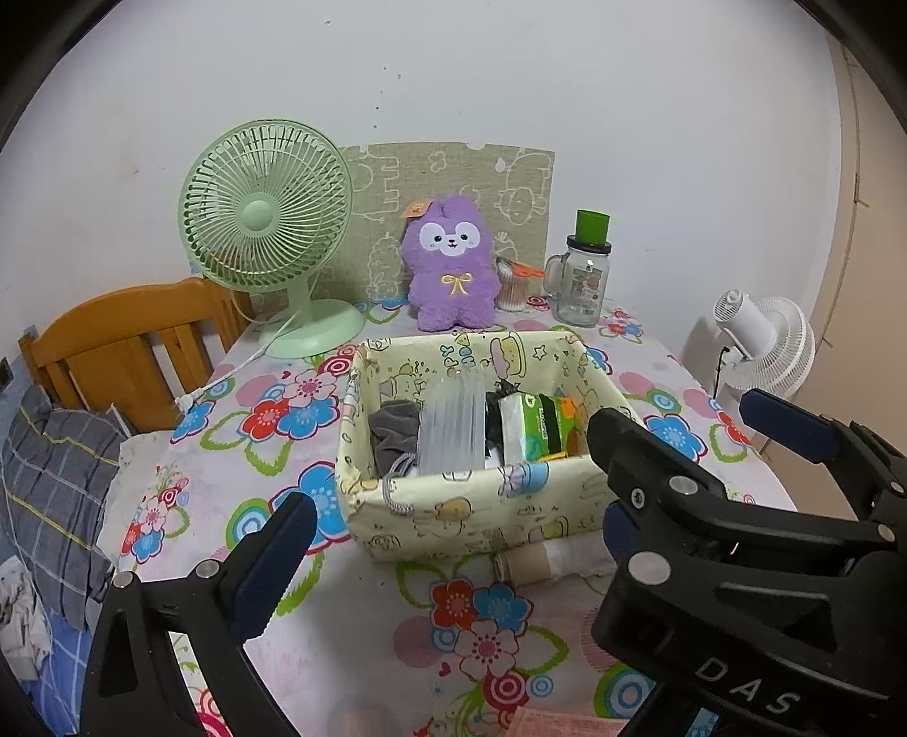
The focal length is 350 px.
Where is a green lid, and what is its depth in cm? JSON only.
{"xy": [592, 227], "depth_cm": 45.3}
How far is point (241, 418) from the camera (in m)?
0.352
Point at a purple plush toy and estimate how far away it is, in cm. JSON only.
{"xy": [449, 264], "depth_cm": 48.0}
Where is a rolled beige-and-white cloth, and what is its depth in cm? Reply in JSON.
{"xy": [553, 559], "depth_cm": 22.1}
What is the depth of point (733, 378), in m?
0.624
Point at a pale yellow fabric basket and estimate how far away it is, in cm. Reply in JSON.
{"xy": [471, 516], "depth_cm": 19.0}
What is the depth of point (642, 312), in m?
0.701
